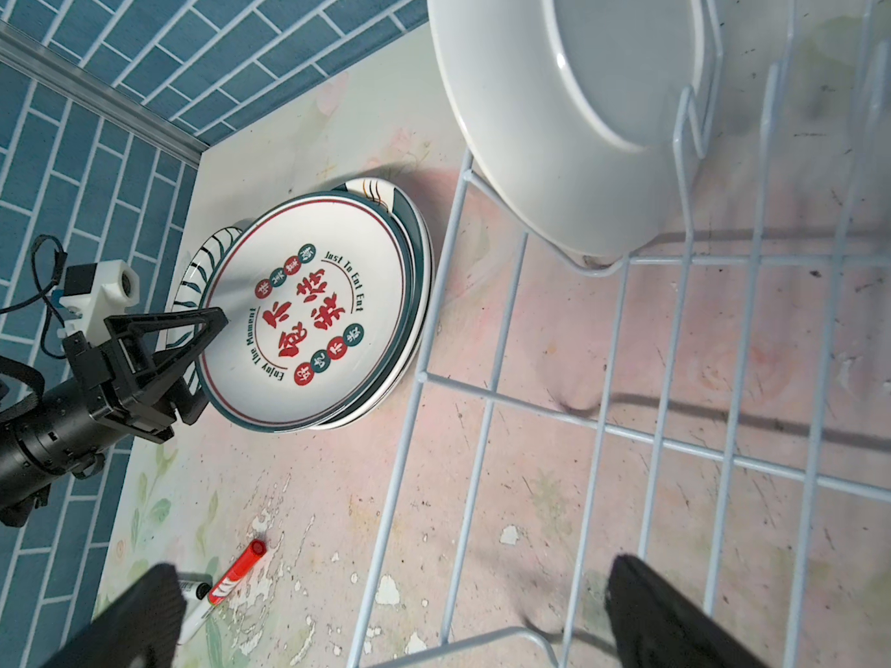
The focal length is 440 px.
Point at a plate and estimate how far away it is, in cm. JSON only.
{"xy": [310, 285], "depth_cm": 40.4}
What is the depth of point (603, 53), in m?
0.17
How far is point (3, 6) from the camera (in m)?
0.53
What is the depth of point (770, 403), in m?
0.20
